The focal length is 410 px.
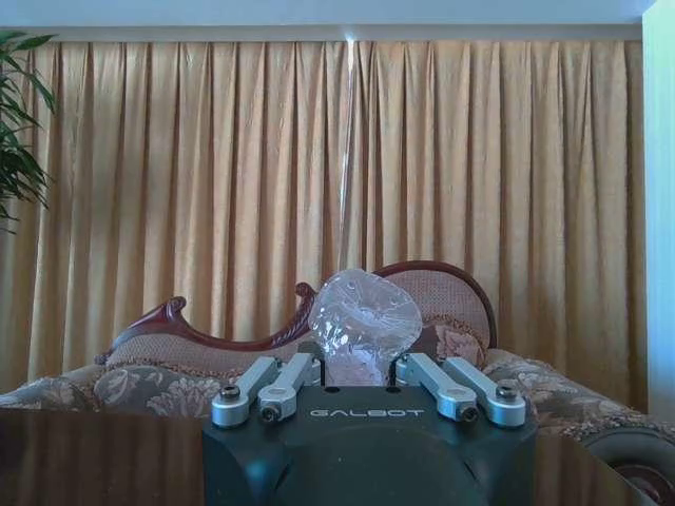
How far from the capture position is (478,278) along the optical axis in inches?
89.07

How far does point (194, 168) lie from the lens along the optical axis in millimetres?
2354

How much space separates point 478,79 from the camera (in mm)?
2336

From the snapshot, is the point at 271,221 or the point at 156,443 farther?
the point at 271,221

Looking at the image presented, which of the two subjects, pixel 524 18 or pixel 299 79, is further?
pixel 299 79

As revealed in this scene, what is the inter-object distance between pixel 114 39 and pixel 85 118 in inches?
19.25

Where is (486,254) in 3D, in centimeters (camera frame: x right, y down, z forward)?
(84.9, -0.8, 227.1)

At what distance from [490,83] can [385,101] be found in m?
0.603

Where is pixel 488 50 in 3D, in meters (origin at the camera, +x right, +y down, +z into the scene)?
(0.890, -1.178, 2.335)

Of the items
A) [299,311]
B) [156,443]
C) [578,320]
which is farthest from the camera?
[578,320]

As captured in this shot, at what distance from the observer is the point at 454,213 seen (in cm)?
231.3

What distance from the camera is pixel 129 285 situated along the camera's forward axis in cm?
237.0

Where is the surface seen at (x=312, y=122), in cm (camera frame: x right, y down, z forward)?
(-11.4, -75.5, 233.2)

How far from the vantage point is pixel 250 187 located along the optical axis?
2325 mm

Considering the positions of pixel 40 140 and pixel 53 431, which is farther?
pixel 40 140

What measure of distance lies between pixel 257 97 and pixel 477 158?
129.3cm

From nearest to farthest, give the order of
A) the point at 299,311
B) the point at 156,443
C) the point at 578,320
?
the point at 156,443
the point at 299,311
the point at 578,320

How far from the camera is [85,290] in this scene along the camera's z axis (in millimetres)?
2366

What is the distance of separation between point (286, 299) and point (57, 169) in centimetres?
155.3

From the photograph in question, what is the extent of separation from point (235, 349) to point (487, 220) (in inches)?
59.12

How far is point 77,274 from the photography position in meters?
2.349

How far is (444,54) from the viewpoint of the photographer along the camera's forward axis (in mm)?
2358

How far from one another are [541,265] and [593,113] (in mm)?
906
